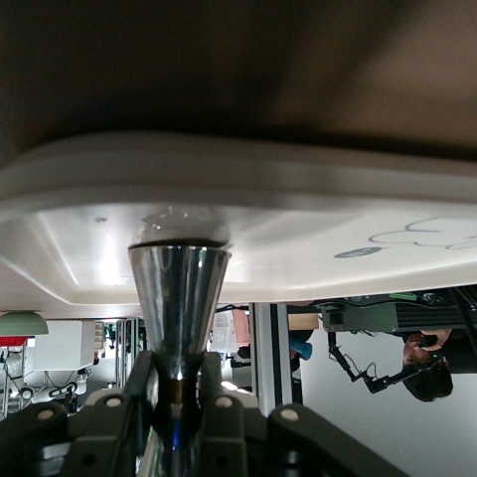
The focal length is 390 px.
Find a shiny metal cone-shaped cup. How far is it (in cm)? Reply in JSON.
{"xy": [177, 277], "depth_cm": 13.4}
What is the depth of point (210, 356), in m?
0.153
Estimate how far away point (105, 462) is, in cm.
8.5
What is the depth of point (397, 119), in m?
0.069
